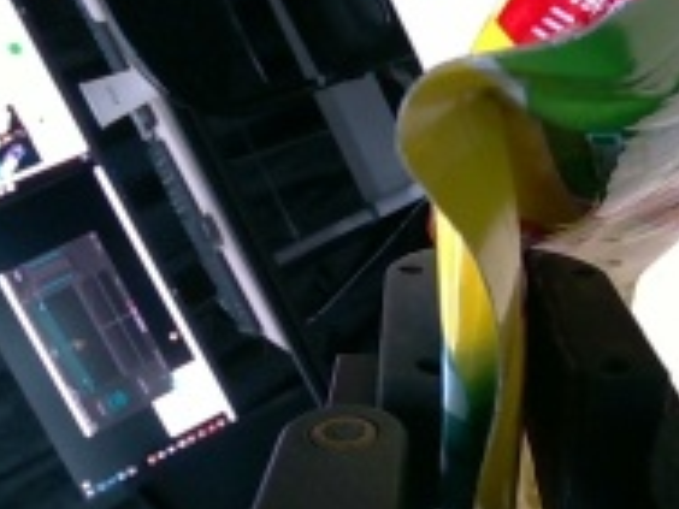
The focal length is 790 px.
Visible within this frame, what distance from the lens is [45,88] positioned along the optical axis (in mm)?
1671

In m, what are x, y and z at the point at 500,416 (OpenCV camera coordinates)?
(0.016, 0.016, 0.077)

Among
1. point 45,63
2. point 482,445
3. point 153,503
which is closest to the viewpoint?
point 482,445

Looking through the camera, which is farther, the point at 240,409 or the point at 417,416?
the point at 240,409

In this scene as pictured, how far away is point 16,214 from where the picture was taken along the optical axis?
1.69 meters

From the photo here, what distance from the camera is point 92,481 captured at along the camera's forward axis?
1725 mm

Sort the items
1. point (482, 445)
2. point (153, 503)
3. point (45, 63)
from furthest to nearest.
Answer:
point (153, 503) > point (45, 63) > point (482, 445)

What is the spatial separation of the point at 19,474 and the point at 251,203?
93.5 cm

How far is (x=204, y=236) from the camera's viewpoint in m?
1.65

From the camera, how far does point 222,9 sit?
4.108 feet

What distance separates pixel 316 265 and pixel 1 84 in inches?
31.04

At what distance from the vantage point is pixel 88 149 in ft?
5.57

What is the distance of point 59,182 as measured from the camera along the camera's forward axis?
1.70 meters

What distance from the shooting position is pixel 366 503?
65 millimetres

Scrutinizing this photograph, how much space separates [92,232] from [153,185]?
0.24 m

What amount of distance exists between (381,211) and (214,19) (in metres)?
0.64

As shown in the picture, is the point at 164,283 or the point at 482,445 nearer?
the point at 482,445

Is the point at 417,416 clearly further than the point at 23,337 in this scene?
No

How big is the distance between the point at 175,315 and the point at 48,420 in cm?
33.8

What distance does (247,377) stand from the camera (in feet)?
6.17

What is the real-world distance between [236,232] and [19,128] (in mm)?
610

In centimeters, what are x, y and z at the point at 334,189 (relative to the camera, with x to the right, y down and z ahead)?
(-0.7, -16.2, 203.5)

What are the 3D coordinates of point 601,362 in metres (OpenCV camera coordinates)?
(0.027, 0.011, 0.078)
